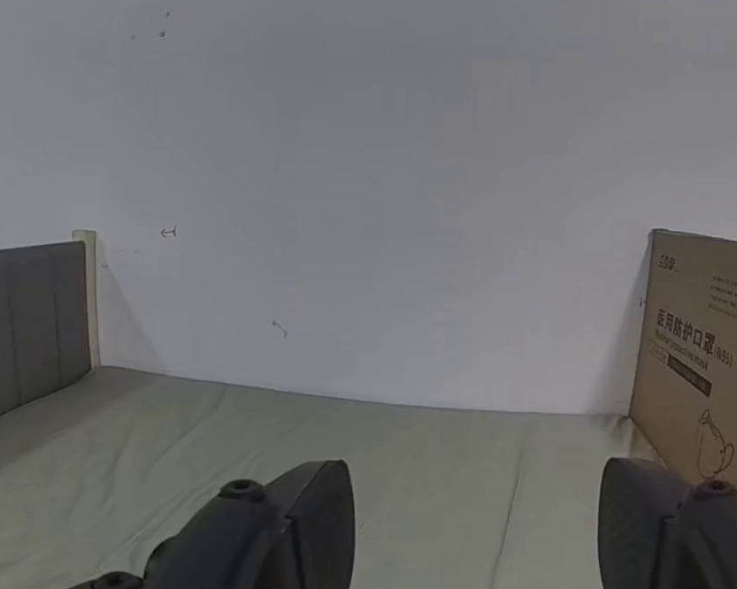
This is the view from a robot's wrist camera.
Estimate the camera's range to pixel column 137, row 200.
[A] 490cm
[B] 131cm
[C] 315cm
[D] 203cm
Answer:
B
how far away is pixel column 346, row 27 from the camera in this shot
[A] 114cm
[B] 45cm
[C] 72cm
[D] 182cm
Answer:
A
Can you tell how much farther the camera is from pixel column 70, row 407 than from pixel column 476, row 508?
[A] 50cm
[B] 28cm
[C] 16cm
[D] 88cm
Answer:
B
Distance of pixel column 418, row 63 from camera < 51cm?
[A] Yes
[B] No
Answer:
B
